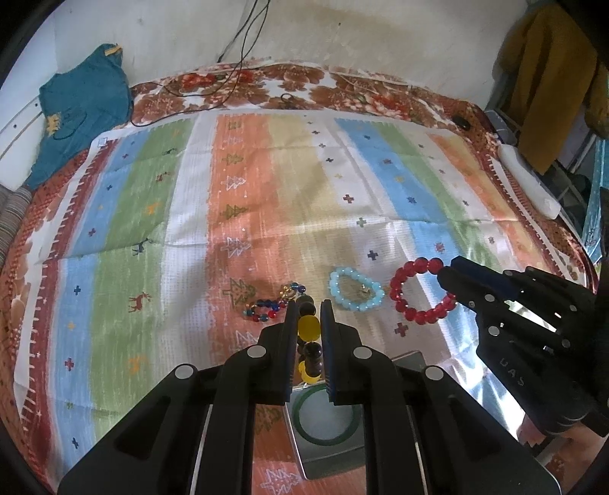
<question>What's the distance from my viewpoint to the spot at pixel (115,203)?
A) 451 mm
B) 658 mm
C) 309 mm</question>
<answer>C</answer>
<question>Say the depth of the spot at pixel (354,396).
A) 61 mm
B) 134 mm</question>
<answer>A</answer>
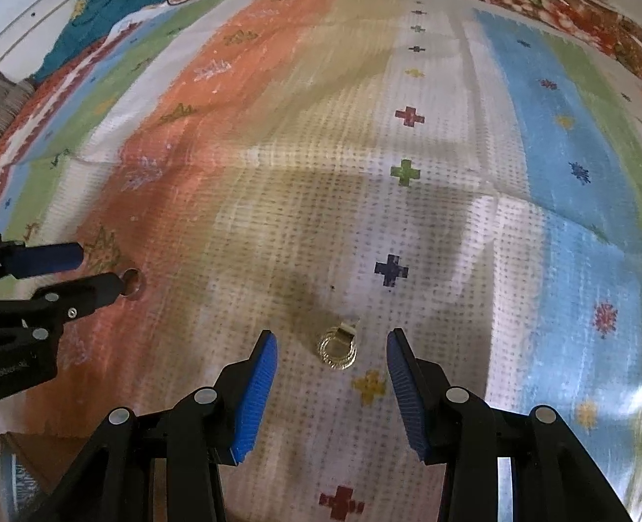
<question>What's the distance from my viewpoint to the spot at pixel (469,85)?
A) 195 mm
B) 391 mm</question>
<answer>A</answer>
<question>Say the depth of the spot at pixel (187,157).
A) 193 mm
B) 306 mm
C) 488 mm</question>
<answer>A</answer>
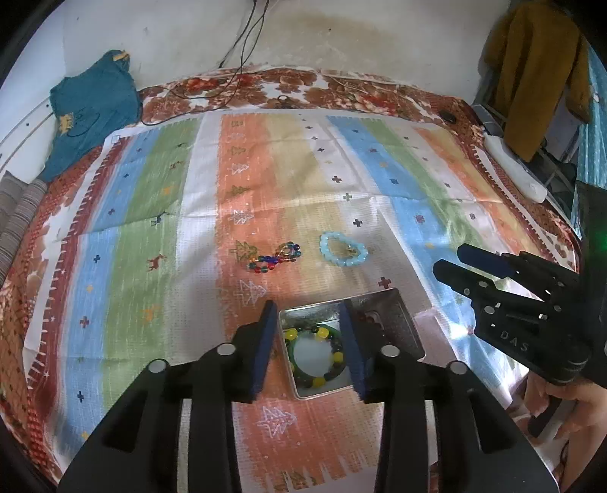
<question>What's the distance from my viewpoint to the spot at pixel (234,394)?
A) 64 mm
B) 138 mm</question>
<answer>A</answer>
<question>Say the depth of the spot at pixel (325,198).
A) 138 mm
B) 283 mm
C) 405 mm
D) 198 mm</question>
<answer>C</answer>
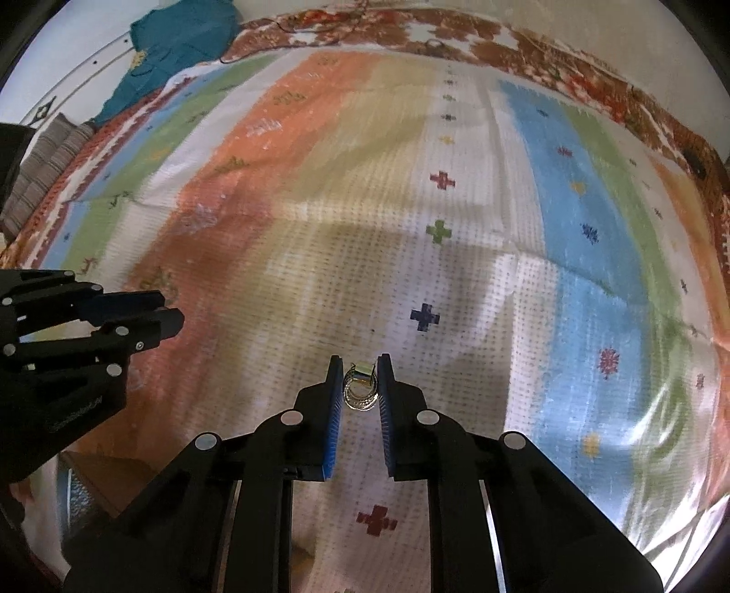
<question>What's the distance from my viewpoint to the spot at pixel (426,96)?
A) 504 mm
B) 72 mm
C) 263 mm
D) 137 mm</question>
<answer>C</answer>
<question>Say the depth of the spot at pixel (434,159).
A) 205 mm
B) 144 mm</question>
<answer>A</answer>
